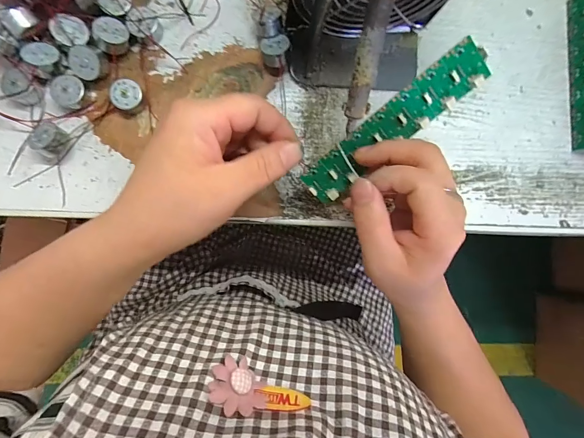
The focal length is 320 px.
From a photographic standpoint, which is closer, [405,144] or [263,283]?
[405,144]

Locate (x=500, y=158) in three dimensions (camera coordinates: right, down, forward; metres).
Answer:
(0.186, -0.054, 0.287)

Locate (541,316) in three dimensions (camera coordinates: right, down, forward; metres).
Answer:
(0.915, 0.356, 1.175)

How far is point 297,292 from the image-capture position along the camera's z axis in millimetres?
395

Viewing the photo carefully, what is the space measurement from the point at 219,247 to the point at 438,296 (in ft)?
0.903

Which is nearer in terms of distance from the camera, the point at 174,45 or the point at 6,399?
the point at 6,399

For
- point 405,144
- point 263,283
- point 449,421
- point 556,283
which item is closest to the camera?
point 405,144

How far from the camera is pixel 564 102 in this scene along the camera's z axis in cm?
29.4

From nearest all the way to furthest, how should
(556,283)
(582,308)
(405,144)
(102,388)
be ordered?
(102,388), (405,144), (582,308), (556,283)

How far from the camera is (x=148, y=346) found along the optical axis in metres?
0.204

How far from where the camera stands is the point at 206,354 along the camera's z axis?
21.2 centimetres

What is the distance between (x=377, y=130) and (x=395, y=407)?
18.4cm

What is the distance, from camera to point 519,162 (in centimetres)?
28.8

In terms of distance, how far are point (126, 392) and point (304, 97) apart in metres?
0.242

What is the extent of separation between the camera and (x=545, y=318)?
1.157 meters

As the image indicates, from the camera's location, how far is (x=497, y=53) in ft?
0.945

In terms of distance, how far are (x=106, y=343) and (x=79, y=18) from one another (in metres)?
0.239

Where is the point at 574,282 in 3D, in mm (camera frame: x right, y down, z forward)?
(887, 198, 1004)

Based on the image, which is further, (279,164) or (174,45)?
(174,45)

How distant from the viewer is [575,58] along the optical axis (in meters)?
0.289

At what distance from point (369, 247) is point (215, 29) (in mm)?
216

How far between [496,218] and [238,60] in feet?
0.864

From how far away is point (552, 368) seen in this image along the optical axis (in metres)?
1.166
